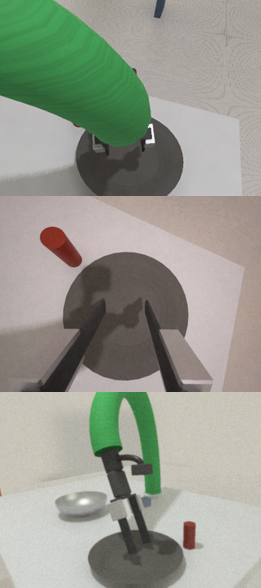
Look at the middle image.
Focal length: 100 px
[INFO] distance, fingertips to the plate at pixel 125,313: 26 mm
